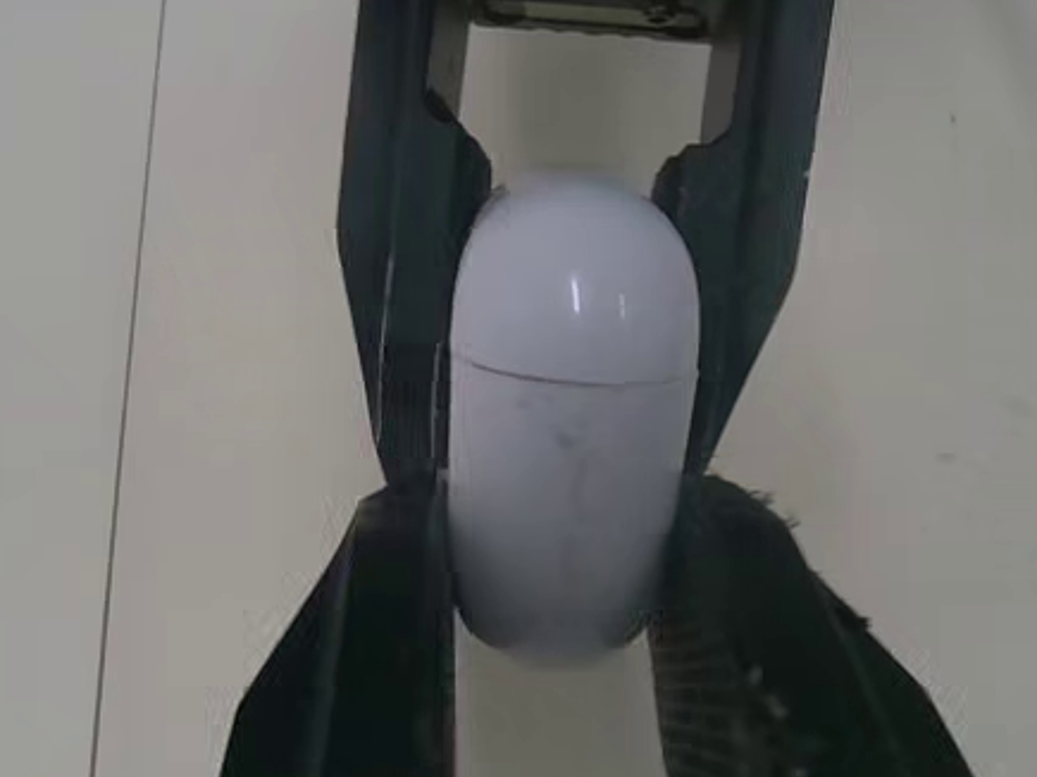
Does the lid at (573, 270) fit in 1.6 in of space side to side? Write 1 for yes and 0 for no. 1
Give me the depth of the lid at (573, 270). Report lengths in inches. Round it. Approximately 3 in
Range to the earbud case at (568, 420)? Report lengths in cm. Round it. Approximately 7 cm
